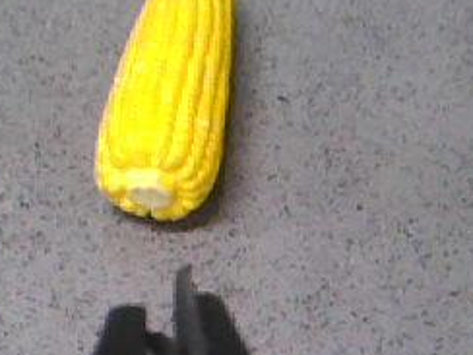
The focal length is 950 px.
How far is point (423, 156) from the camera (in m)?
0.420
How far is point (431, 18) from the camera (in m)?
0.495
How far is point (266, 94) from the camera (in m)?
0.455
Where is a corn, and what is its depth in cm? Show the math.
Location: (163, 121)
Opposite edges: (117, 71), (227, 89)
Span in the image = √((227 - 117)² + (89 - 71)²) = 111 px
Physical span ≈ 4.8 cm
Depth = focal length · physical span / span in the image = 950 · 4.8 / 111 = 41.1 cm
